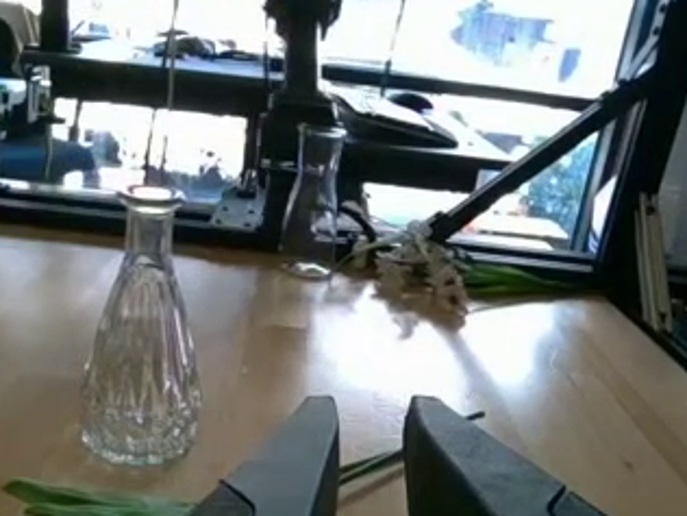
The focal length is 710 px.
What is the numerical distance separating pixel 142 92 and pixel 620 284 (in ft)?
2.416

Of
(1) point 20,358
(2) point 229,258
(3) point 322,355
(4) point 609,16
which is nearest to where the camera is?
(1) point 20,358

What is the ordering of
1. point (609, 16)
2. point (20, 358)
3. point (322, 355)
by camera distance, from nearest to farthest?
point (20, 358) → point (322, 355) → point (609, 16)

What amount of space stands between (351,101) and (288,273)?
634 millimetres

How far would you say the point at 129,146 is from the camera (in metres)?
1.172

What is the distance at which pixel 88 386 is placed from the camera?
37.2 cm

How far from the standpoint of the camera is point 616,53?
3687mm

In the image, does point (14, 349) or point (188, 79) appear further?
point (188, 79)

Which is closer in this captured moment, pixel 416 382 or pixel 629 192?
pixel 416 382

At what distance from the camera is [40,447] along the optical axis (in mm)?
371

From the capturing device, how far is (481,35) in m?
3.625

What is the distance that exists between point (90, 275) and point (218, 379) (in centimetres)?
21.8

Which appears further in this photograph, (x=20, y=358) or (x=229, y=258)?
(x=229, y=258)

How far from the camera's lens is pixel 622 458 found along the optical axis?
1.505 ft

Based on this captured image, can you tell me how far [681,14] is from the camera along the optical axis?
0.711m

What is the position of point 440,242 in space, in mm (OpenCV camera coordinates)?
(103, -15, 771)

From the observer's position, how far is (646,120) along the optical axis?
744 mm

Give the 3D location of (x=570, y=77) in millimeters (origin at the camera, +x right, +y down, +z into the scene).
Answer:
(1154, -917, 3714)

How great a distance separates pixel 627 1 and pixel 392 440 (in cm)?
372.0

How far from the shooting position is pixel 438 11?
358.0 centimetres

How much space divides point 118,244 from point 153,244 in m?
0.390

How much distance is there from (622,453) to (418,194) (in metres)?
0.777

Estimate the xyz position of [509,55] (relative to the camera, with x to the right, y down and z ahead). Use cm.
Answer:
(83.2, -101.6, 366.3)
